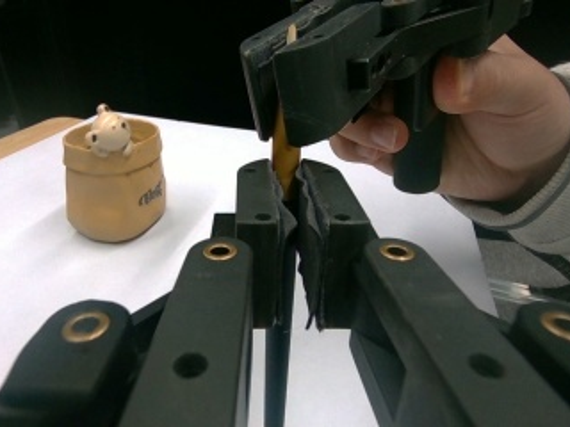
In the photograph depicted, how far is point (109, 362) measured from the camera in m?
0.050

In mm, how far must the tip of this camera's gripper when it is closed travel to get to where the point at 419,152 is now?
114

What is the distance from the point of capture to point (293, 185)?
112 millimetres

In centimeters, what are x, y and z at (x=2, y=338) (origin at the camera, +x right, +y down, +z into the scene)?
(-16.8, 7.5, 21.7)

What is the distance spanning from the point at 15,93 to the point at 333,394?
1494 millimetres

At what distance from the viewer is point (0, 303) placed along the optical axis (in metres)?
0.240

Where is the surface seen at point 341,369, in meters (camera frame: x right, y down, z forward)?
(0.031, 0.089, 0.222)

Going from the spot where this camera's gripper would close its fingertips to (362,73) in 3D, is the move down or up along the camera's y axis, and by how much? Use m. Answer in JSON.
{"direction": "up", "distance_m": 0.032}

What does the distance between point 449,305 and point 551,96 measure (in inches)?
5.77

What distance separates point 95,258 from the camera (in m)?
0.285

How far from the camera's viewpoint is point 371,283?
0.075 metres

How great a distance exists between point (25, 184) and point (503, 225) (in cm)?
41.7

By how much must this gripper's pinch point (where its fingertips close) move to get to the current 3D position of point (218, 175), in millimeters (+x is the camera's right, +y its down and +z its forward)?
(-71, -37, 311)

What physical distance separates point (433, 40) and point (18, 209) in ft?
1.194

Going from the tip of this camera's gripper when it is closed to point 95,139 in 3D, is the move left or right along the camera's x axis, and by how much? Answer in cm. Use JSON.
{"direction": "left", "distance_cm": 12.5}

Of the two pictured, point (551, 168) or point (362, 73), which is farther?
point (551, 168)

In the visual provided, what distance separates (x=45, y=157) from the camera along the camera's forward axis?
429 millimetres

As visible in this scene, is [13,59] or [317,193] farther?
[13,59]

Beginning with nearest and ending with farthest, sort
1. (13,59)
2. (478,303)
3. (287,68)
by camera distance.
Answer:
1. (287,68)
2. (478,303)
3. (13,59)

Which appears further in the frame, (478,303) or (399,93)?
(478,303)

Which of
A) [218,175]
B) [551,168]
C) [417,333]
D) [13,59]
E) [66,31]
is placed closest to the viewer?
[417,333]

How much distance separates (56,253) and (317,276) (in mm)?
271

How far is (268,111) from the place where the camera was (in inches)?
3.97

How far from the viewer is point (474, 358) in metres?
0.055

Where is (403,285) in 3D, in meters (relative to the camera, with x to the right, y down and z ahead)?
(0.020, 0.013, 0.069)

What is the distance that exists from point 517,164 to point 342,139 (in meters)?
0.087

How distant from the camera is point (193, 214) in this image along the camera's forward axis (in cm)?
34.8
